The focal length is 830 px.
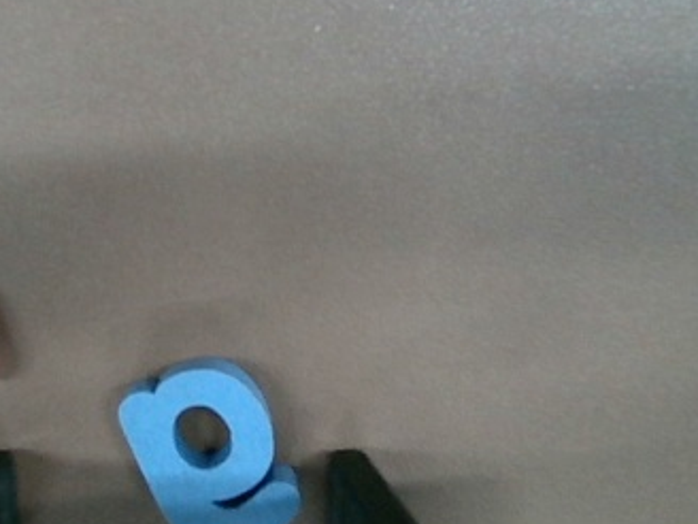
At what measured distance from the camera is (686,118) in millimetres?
148

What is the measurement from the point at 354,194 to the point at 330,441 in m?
0.045

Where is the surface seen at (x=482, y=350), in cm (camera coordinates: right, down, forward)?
(2.3, 1.5, 15.2)

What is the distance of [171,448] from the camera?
0.465 ft

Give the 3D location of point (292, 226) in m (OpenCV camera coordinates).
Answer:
(-0.010, -0.006, 0.144)

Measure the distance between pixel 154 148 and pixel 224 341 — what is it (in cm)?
3.6

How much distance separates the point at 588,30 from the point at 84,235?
0.306 feet

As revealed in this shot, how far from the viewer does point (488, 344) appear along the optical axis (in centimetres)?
15.2

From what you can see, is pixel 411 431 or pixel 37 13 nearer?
pixel 37 13

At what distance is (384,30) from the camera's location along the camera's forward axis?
139 millimetres

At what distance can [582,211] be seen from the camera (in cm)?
14.9

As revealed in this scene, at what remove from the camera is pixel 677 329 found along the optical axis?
15.6cm

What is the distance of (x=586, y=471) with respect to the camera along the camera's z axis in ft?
0.521

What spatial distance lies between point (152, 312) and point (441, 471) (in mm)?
59

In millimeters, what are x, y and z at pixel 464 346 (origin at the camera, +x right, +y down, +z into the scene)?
(20, 14, 152)

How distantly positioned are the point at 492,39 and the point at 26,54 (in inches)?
3.14

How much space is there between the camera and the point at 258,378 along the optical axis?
0.149 metres

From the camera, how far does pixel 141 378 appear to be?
146mm

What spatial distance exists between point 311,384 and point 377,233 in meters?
0.029
